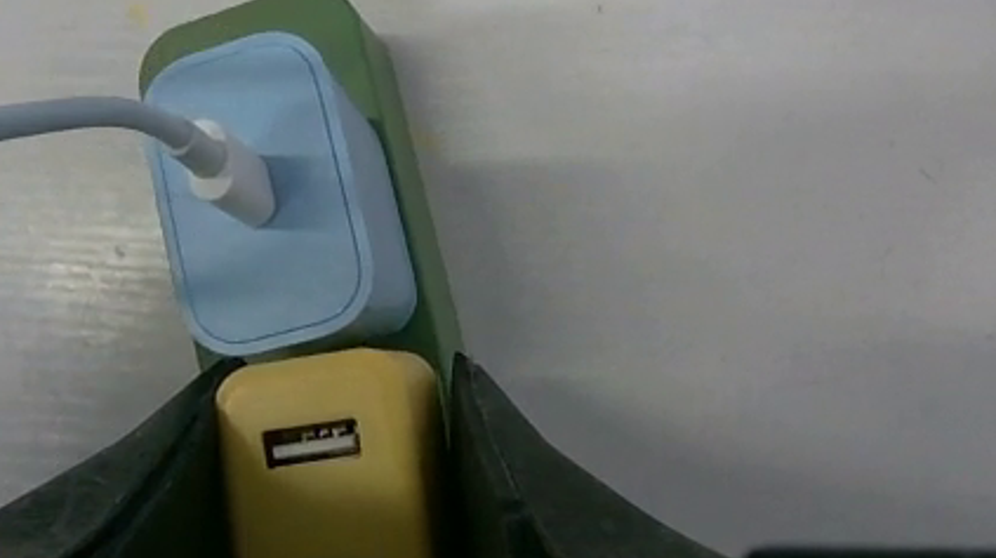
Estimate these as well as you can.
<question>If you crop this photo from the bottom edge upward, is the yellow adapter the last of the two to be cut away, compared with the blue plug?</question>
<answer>No</answer>
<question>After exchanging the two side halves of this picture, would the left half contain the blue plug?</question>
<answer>No</answer>
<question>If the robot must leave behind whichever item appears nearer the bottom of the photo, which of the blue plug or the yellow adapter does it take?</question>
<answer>The blue plug</answer>
